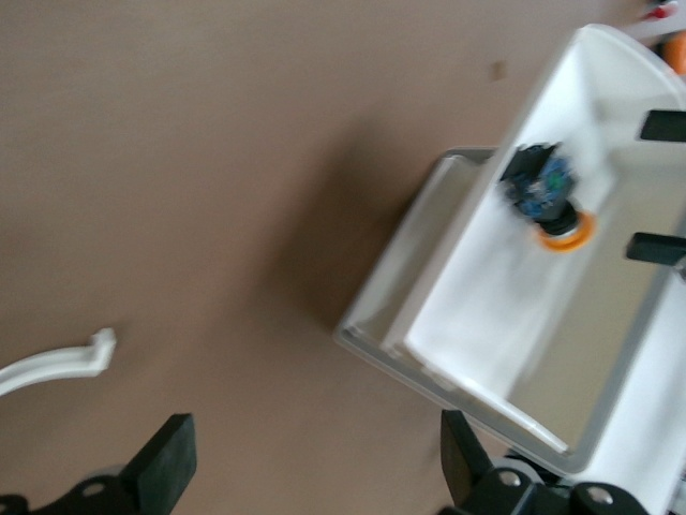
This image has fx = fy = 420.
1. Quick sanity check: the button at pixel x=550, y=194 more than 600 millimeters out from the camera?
no
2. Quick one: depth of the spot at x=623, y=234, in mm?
approximately 363 millimeters
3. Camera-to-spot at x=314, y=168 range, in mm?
approximately 426 millimeters
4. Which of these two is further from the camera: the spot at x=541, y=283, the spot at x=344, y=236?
the spot at x=344, y=236
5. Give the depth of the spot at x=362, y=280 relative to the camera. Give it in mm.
approximately 502 millimeters
